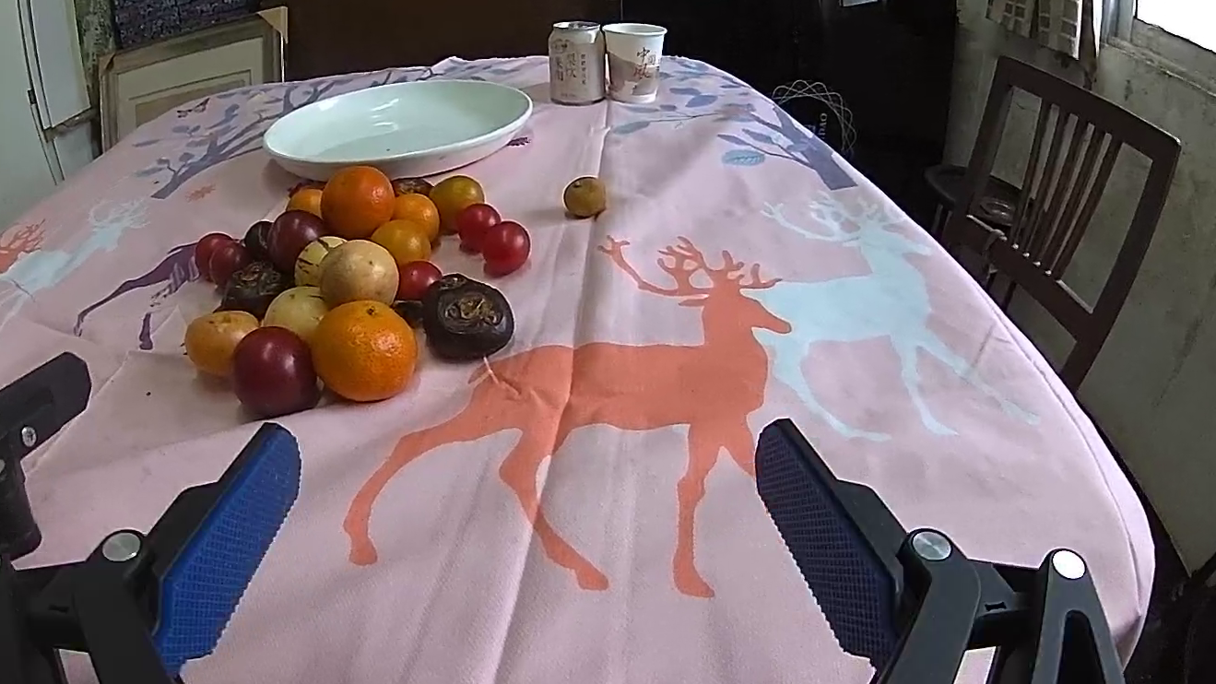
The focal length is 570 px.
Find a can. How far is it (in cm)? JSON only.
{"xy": [574, 48], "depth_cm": 59.0}
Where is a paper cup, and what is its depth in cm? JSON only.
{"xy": [636, 44], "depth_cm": 57.4}
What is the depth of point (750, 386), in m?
0.234
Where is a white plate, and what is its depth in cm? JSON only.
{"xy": [426, 127], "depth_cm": 55.8}
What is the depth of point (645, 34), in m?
0.566
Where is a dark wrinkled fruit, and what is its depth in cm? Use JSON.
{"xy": [467, 314], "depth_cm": 26.5}
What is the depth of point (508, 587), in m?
0.156
